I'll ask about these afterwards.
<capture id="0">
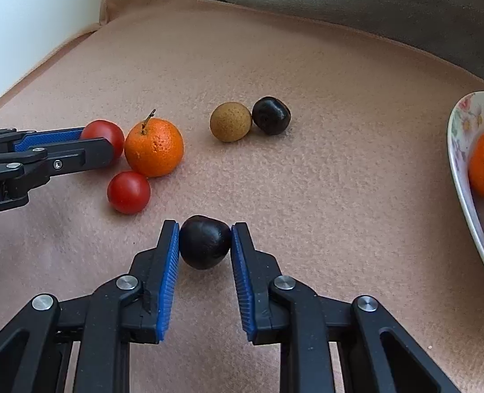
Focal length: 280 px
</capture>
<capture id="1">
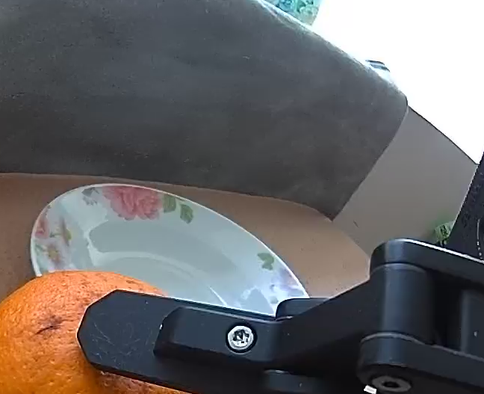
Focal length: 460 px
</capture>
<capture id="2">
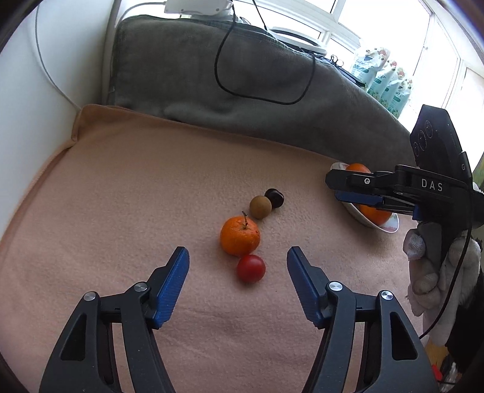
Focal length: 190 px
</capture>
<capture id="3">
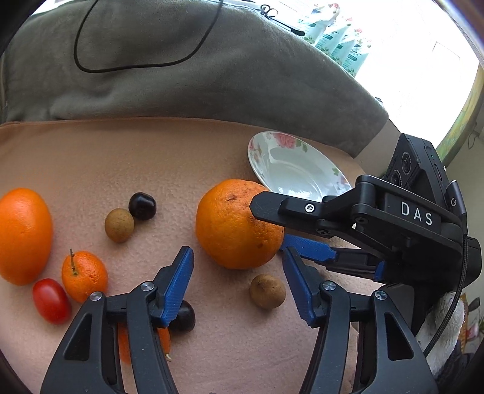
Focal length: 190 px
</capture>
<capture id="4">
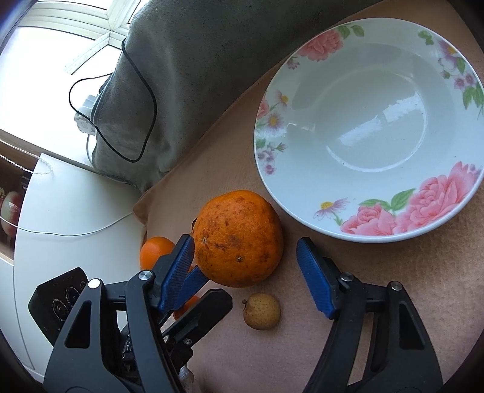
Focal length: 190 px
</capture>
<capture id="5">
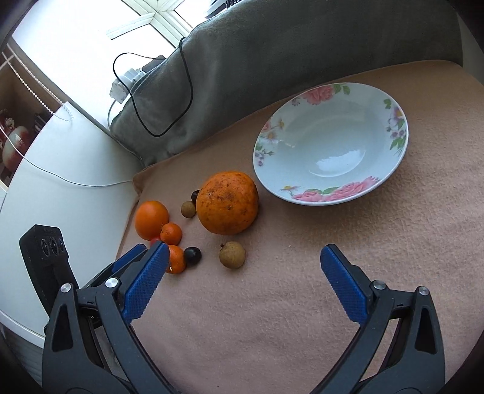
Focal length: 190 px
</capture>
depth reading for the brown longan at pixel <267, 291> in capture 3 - 0.13 metres
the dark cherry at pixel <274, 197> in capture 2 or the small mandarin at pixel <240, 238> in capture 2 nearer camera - The small mandarin
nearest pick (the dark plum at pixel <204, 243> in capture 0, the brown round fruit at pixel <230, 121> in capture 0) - The dark plum
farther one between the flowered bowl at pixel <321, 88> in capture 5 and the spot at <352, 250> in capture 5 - The flowered bowl at pixel <321, 88> in capture 5
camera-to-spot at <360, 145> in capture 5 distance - 0.17 metres
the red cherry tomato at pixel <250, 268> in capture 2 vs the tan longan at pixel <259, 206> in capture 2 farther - The tan longan
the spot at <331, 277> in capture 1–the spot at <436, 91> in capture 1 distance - 1.84 metres
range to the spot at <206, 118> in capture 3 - 0.25 metres
